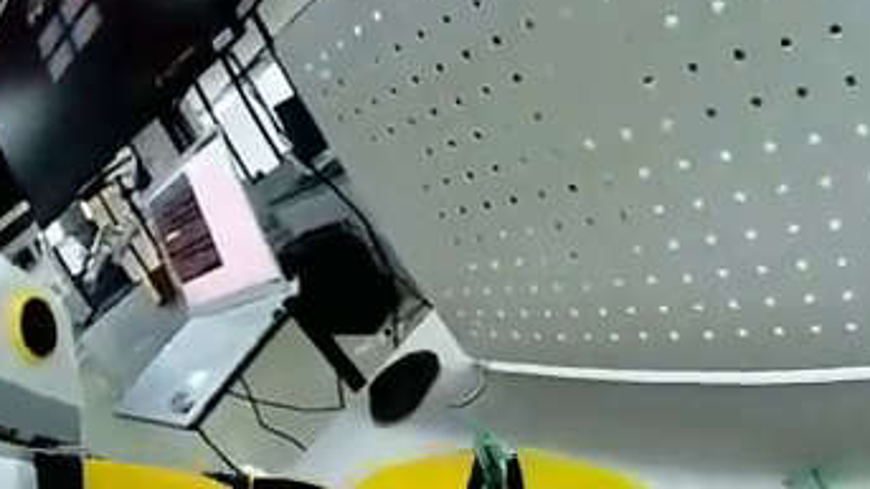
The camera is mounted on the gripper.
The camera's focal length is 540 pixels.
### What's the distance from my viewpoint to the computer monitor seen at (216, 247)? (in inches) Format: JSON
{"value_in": 29.2}

